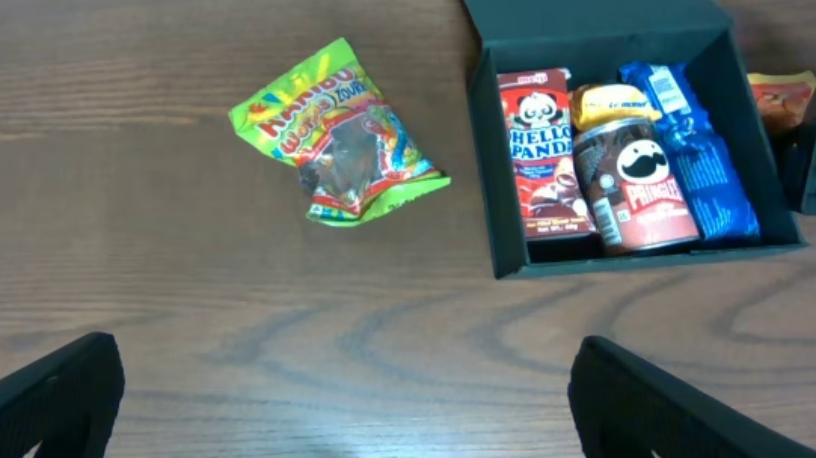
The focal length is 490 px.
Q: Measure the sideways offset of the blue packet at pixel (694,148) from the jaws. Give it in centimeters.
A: right 28.5cm
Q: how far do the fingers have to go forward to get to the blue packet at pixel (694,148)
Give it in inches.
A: approximately 11.6in
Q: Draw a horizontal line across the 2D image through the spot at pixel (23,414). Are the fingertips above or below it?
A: above
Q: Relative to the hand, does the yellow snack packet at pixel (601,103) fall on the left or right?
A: right
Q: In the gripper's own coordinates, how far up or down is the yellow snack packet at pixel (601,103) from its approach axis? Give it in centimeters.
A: down 4.2cm
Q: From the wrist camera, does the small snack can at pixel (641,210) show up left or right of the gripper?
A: right
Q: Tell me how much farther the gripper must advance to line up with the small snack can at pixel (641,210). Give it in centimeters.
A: approximately 24.7cm
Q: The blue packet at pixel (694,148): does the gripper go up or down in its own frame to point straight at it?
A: down
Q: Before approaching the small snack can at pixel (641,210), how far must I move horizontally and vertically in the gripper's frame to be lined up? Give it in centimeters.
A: right 22.4cm and down 10.3cm
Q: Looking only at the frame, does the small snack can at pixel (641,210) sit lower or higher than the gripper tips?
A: higher
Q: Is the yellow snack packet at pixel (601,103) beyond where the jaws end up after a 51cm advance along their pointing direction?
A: no
